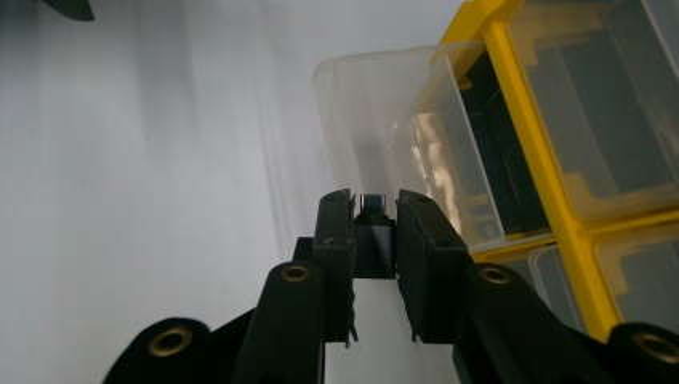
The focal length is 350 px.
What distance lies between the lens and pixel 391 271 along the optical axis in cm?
9.0

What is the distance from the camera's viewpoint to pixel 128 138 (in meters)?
0.27

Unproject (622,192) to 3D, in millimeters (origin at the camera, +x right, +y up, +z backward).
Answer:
(126, 0, -153)

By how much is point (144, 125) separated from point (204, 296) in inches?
5.63

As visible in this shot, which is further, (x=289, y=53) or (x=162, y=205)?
(x=289, y=53)

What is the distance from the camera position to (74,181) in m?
0.26

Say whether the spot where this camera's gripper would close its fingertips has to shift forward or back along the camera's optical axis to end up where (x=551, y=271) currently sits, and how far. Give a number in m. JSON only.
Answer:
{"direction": "forward", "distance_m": 0.060}

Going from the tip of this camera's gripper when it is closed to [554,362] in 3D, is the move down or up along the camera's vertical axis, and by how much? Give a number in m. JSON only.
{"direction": "down", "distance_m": 0.017}

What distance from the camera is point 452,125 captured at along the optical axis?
211 mm

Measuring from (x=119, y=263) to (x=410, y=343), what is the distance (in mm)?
218

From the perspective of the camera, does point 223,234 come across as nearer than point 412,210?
No

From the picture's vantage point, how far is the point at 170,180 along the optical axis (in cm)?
26.6

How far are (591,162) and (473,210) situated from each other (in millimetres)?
63

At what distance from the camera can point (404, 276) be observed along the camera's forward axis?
0.285ft

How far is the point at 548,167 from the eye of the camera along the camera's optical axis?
0.556ft

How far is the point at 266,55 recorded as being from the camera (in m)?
0.31

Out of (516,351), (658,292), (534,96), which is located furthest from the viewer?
(534,96)

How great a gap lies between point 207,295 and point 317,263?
8.03 inches

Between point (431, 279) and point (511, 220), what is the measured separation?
21.3 cm

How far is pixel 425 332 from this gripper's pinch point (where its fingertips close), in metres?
0.04

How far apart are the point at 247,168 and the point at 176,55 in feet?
0.39

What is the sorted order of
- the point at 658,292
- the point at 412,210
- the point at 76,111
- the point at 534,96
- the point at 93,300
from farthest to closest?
the point at 76,111, the point at 93,300, the point at 534,96, the point at 658,292, the point at 412,210

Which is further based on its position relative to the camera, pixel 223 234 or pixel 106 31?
pixel 106 31

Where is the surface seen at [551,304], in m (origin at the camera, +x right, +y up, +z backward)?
(0.106, -0.057, -0.173)

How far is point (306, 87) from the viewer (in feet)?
0.99

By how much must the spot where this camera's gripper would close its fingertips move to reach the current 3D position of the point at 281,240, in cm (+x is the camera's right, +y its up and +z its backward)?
(-5.3, -3.1, -15.2)

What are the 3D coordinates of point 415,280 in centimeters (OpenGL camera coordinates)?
(1.7, -2.0, -7.9)
